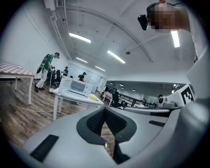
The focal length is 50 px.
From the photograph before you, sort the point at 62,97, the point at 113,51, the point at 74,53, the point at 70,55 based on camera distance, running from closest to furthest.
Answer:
the point at 62,97 → the point at 113,51 → the point at 74,53 → the point at 70,55

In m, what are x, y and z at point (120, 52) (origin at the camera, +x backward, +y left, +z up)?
(-3.098, -1.104, 2.133)

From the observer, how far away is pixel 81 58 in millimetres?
5125

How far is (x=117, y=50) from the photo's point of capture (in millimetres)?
3002

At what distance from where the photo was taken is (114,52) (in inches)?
128.47

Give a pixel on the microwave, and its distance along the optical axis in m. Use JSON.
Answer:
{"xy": [77, 87], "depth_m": 1.096}

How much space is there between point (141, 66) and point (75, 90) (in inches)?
155.39

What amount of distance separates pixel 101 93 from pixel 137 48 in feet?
15.265

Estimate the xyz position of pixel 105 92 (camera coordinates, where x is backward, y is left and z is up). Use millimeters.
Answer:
(-4068, -17, -829)

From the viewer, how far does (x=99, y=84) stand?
6.129 m

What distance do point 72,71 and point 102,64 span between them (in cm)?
371.4

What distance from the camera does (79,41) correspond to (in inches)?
118.45

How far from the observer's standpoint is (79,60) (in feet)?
17.259

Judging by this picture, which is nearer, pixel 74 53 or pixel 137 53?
pixel 137 53

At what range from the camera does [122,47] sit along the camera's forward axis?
2535mm

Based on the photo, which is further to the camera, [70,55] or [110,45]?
[70,55]

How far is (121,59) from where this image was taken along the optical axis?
2505 mm

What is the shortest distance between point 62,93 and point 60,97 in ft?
0.346
